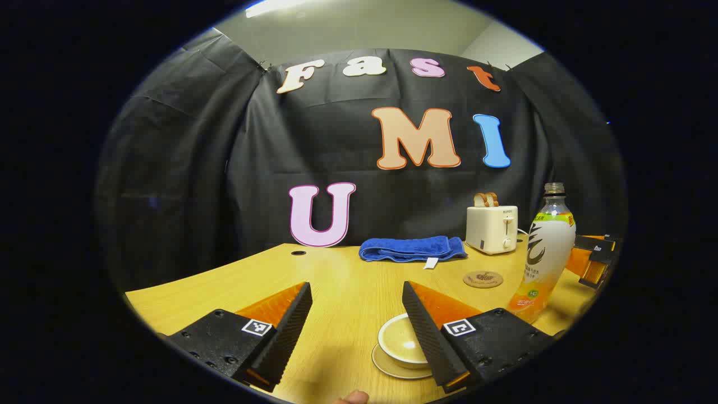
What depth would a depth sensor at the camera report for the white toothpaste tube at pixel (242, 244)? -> no white toothpaste tube visible
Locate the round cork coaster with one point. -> (483, 279)
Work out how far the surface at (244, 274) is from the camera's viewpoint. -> 34.4 cm
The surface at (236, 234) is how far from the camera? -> 70.9 cm
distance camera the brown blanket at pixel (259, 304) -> can't see any brown blanket
